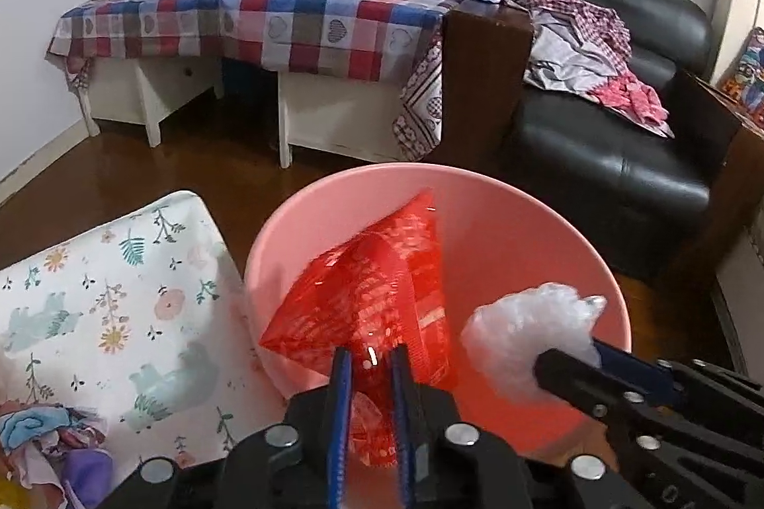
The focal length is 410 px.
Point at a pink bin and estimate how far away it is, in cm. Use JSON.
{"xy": [503, 241], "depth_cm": 30.6}
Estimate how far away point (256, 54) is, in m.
0.900
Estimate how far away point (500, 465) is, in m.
0.069
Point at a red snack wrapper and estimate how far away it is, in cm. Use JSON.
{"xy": [371, 295], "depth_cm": 13.0}
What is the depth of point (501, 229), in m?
0.304
